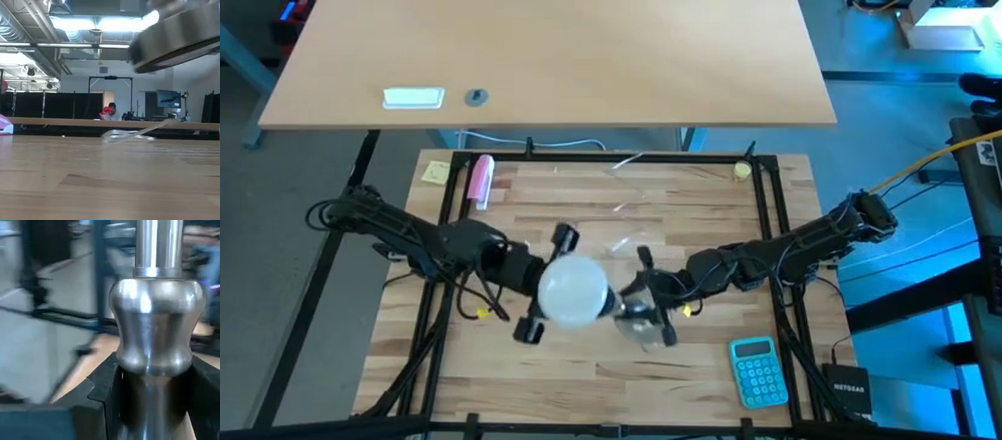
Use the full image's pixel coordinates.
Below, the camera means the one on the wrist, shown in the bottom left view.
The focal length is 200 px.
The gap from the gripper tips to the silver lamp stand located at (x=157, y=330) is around 4.2 cm.
